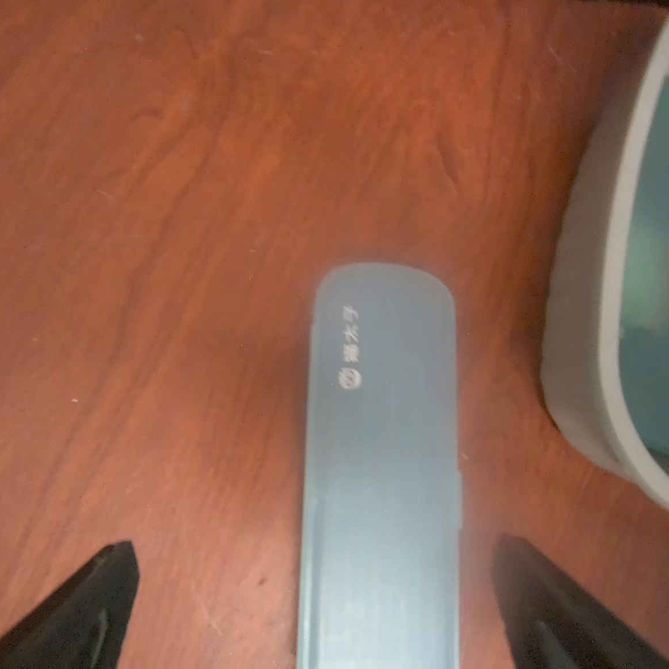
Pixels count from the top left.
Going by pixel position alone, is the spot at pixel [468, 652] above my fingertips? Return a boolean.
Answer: False.
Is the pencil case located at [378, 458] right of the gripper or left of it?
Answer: Easy: right.
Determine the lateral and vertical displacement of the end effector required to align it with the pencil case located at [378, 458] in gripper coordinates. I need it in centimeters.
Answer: It's 2.9 cm to the right and 4.9 cm down in the gripper's frame.
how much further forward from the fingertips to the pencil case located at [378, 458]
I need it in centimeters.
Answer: Looks like 8.1 cm.
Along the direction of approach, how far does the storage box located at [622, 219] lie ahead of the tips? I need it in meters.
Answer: Roughly 0.108 m.
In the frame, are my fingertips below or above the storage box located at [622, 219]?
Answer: In the frame, the fingertips are below the storage box located at [622, 219].
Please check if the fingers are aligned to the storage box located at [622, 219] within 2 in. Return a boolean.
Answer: False
